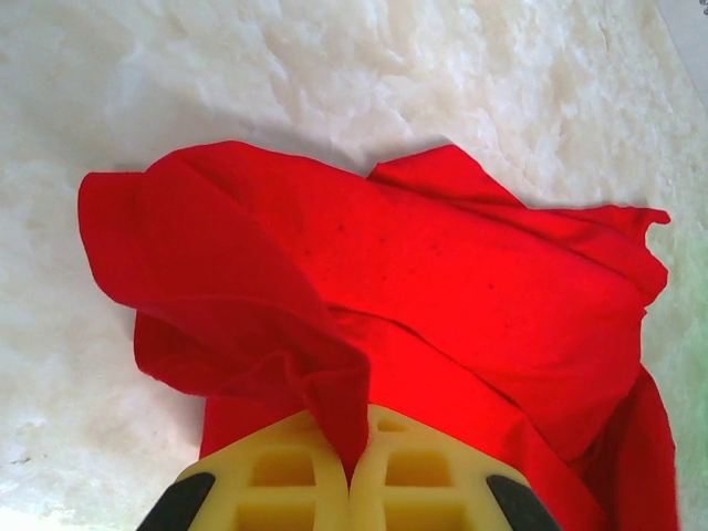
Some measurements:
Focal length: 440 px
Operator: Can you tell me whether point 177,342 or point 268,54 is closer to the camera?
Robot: point 177,342
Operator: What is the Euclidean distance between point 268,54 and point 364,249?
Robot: roughly 119 mm
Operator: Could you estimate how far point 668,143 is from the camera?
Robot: roughly 487 mm
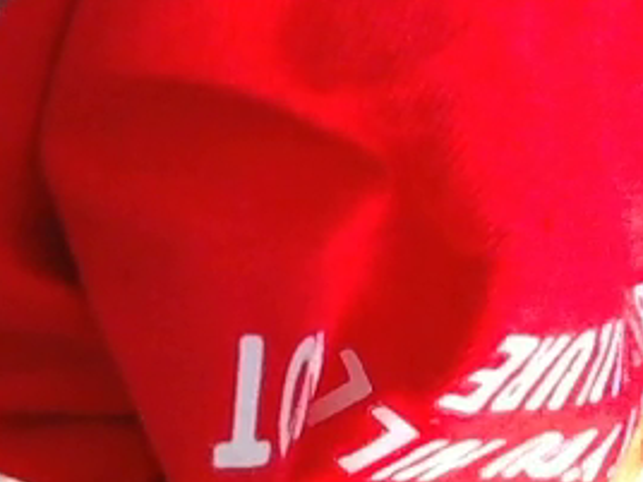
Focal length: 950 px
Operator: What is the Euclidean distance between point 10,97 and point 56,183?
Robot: roughly 8 mm
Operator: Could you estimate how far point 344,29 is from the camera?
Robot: roughly 73 mm
